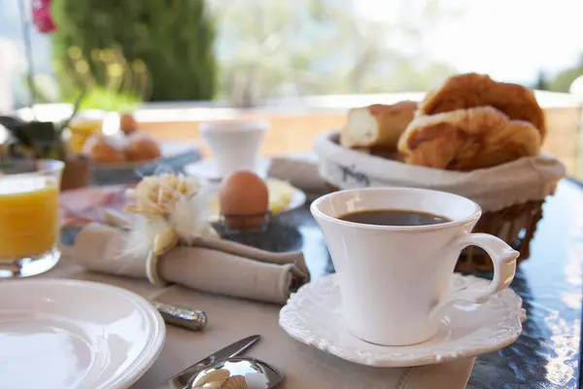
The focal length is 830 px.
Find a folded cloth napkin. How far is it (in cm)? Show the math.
Pixel: (195, 264)
Opposite edges: (61, 248), (308, 279)
Span in the image = √((308 - 61)² + (279 - 248)²) = 249 px
Actual span ≈ 21.0 cm
Depth = focal length · actual span / span in the image = 830 · 21.0 / 249 = 70.0 cm
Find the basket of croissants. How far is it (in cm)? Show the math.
Pixel: (454, 155)
Opposite edges: (322, 135), (563, 176)
Span in the image = √((563 - 322)² + (176 - 135)²) = 244 px
Actual span ≈ 21.5 cm
Depth = focal length · actual span / span in the image = 830 · 21.5 / 244 = 73.1 cm
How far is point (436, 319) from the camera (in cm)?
59.2
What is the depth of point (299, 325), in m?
0.593
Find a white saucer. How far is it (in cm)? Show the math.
Pixel: (448, 342)
Opposite edges: (279, 323), (520, 329)
Span in the image = √((520 - 279)² + (329 - 323)²) = 241 px
Actual span ≈ 17.2 cm
Depth = focal length · actual span / span in the image = 830 · 17.2 / 241 = 59.2 cm
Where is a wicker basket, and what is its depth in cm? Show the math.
Pixel: (490, 223)
Opposite edges: (317, 153), (538, 219)
Span in the image = √((538 - 317)² + (219 - 153)²) = 231 px
Actual span ≈ 20.1 cm
Depth = focal length · actual span / span in the image = 830 · 20.1 / 231 = 72.2 cm
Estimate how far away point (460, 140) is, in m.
0.719
